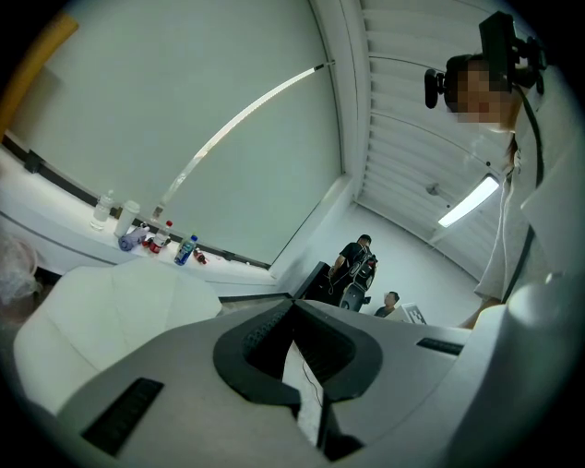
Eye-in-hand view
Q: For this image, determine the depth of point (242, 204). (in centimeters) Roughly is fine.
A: 138 centimeters
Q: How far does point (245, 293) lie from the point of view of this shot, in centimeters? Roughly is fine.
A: 184 centimeters
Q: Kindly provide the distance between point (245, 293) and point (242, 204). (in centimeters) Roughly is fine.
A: 124 centimeters
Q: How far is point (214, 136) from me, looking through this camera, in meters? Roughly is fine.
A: 0.82 meters
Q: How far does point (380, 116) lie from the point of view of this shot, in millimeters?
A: 1580 millimeters
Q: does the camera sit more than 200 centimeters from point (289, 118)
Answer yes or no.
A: no
